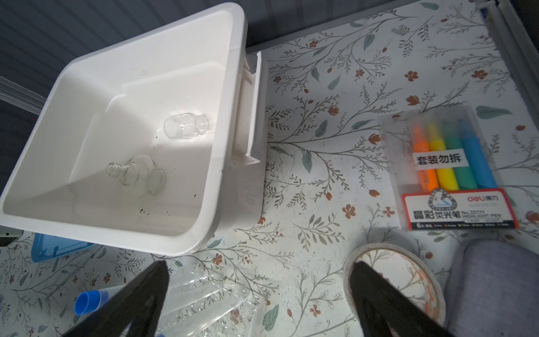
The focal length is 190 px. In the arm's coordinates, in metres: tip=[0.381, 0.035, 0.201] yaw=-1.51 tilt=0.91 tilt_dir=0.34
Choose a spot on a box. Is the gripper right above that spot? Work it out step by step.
Box: at (222, 146)
Going straight down, the gripper lands at: (302, 256)
Offset right in the picture ≈ -0.034 m
Offset up in the picture ≈ 0.079 m
Picture right, in the arm's axes = (cos(yaw), sin(yaw)) = (cos(-1.51), sin(-1.51)) = (0.061, -0.998)
Picture up, in the arm's axes = (-sin(yaw), cos(yaw)) = (0.998, 0.061)
Move = offset right * picture right + offset up * picture up = -0.034 * (0.061, -0.998) + 0.079 * (0.998, 0.061) = (0.077, 0.039) m
New position = tip + move = (0.381, 0.035) + (0.077, 0.039) = (0.458, 0.074) m
Length of the move = sqrt(0.077^2 + 0.039^2) = 0.086 m
Lined up (within 0.02 m)? 0.086 >= 0.02, so no
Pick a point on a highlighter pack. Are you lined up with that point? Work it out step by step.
Highlighter pack: at (449, 169)
Going straight down, the gripper lands at: (302, 256)
Offset right in the picture ≈ 0.179 m
Offset up in the picture ≈ 0.088 m
Picture right, in the arm's axes = (cos(yaw), sin(yaw)) = (cos(-1.51), sin(-1.51)) = (0.061, -0.998)
Picture up, in the arm's axes = (-sin(yaw), cos(yaw)) = (0.998, 0.061)
Move = offset right * picture right + offset up * picture up = 0.179 * (0.061, -0.998) + 0.088 * (0.998, 0.061) = (0.099, -0.173) m
New position = tip + move = (0.381, 0.035) + (0.099, -0.173) = (0.480, -0.138) m
Length of the move = sqrt(0.099^2 + (-0.173)^2) = 0.199 m
Lined up (within 0.02 m)? 0.199 >= 0.02, so no
